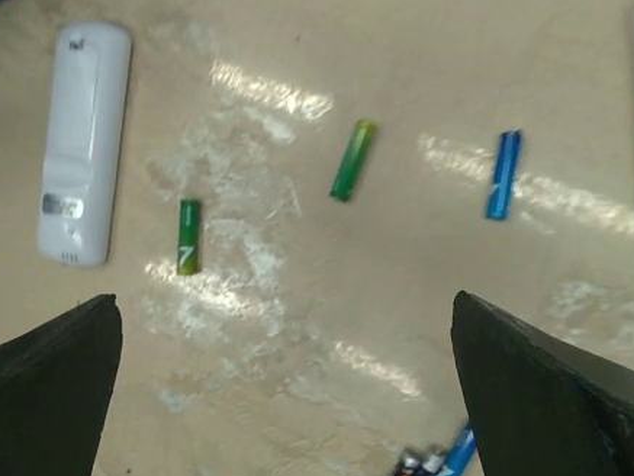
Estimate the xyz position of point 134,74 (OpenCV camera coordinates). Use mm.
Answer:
(-108, -96, 331)

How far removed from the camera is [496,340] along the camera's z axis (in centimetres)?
11.8

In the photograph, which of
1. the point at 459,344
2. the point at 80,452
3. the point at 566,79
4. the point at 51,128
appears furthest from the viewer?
the point at 51,128

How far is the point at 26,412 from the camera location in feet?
0.306

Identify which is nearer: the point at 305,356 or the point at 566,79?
the point at 566,79

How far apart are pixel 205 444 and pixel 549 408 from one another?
0.896 ft

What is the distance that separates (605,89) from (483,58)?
0.192 feet

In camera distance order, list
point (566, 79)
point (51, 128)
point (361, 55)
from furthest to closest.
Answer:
point (51, 128), point (361, 55), point (566, 79)

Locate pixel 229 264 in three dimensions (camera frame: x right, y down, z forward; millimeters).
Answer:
(-50, 15, 322)

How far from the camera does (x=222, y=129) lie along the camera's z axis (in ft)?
1.051

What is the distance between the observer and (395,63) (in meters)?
0.298

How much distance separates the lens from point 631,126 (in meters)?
0.274

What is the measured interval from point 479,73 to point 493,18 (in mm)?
28

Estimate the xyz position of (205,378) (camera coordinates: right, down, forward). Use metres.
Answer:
(-0.065, 0.081, 0.329)

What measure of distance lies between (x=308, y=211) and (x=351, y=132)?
0.157 feet

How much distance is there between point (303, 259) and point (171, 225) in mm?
81

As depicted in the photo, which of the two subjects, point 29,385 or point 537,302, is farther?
point 537,302

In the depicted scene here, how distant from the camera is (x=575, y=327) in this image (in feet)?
0.930

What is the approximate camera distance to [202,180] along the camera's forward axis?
32.4 centimetres

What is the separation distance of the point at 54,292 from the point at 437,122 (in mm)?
250

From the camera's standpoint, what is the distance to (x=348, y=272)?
0.307 m

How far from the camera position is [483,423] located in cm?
12.5
